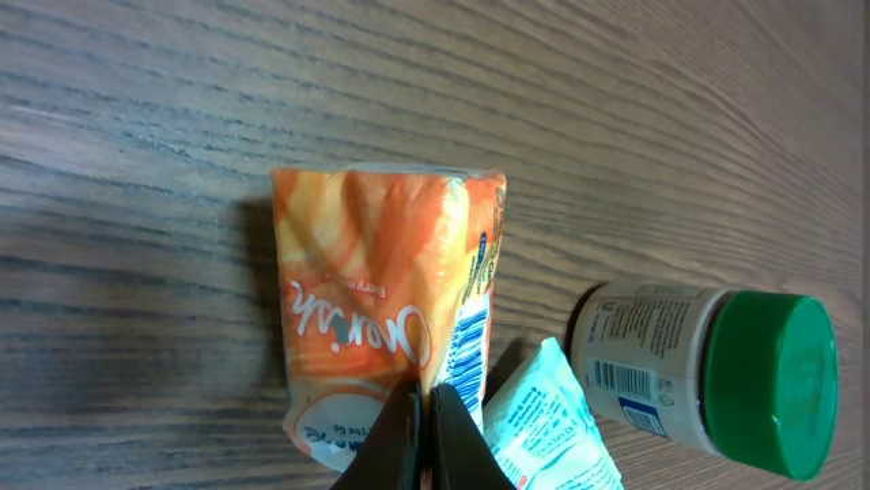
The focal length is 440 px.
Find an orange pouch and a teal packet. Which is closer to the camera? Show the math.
Orange pouch: pixel (388, 229), depth ≈ 9.1 cm
Teal packet: pixel (541, 436), depth ≈ 16.0 cm
Comparison: 9.1 < 16.0
Closer to the camera: orange pouch
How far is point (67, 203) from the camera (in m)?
0.107
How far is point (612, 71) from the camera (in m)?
0.238
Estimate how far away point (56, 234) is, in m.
0.106
